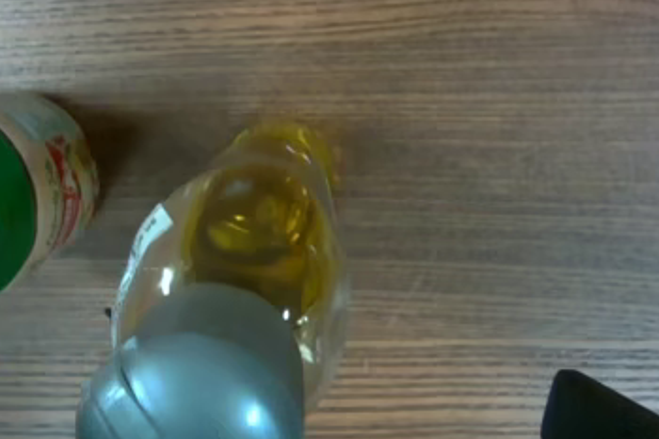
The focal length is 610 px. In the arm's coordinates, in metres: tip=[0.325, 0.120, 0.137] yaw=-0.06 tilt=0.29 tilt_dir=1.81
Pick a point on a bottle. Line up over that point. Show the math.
Bottle: at (204, 392)
Going straight down, the gripper lands at: (248, 400)
Gap right in the image ≈ -0.005 m
Gap up in the image ≈ 0.011 m
Image right, in the arm's axes = (cos(yaw), sin(yaw)) = (cos(-0.06), sin(-0.06)) = (0.998, -0.060)
Image up, in the arm's axes = (-sin(yaw), cos(yaw)) = (0.060, 0.998)
Move = gap right × image right + gap up × image up = -0.005 × (0.998, -0.060) + 0.011 × (0.060, 0.998) = (-0.004, 0.011) m
Target = tip + move = (0.325, 0.120) + (-0.004, 0.011) = (0.321, 0.131) m
Distance to move = √((-0.004)² + 0.011²) = 0.012 m
Already lined up (within 0.02 m)? 0.012 < 0.02, so yes
